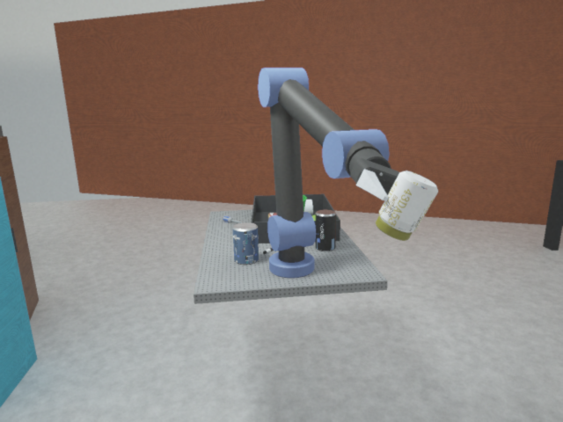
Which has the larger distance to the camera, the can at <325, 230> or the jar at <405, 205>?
Checking the can at <325, 230> against the jar at <405, 205>, the farther from the camera turns out to be the can.
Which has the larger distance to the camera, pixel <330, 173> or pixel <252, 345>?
Checking pixel <330, 173> against pixel <252, 345>, the farther from the camera turns out to be pixel <252, 345>.
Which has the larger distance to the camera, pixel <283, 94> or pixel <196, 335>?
Checking pixel <283, 94> against pixel <196, 335>, the farther from the camera turns out to be pixel <196, 335>.
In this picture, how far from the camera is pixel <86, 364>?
Along the camera's viewing axis, pixel <86, 364> is 2.16 meters out.
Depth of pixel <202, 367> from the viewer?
From where the picture was taken, pixel <202, 367> is about 2.12 meters away.
